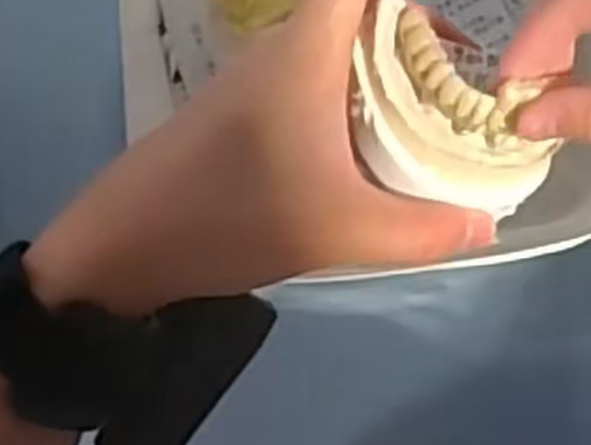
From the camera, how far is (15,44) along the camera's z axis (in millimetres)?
573

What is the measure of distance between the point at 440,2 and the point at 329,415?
0.23 meters

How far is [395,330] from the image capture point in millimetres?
558

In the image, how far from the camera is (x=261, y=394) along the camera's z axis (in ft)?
1.83

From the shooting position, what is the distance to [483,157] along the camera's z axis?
1.057 ft

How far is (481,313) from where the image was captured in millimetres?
555

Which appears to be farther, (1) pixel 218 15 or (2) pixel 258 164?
(1) pixel 218 15

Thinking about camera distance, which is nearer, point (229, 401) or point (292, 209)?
point (292, 209)

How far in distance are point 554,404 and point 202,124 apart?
32.5 centimetres

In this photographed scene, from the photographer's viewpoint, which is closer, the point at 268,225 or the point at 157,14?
the point at 268,225

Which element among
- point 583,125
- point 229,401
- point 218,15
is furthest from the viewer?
point 229,401

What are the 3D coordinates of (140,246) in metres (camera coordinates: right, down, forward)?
(-0.044, 0.007, 0.306)

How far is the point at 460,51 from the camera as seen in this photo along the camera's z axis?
358mm

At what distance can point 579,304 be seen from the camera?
21.90 inches

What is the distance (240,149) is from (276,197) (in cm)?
1.8

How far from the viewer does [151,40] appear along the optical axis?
455mm

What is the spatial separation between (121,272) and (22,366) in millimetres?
37

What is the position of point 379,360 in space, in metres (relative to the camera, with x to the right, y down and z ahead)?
(0.045, 0.073, 0.559)

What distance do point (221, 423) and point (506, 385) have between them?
152 millimetres

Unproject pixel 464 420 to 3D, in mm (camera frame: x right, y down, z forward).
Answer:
(91, 107, 561)

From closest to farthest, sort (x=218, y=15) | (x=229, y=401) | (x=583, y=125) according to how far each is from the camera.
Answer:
1. (x=583, y=125)
2. (x=218, y=15)
3. (x=229, y=401)

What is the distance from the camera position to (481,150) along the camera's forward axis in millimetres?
323

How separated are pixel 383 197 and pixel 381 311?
0.813 ft
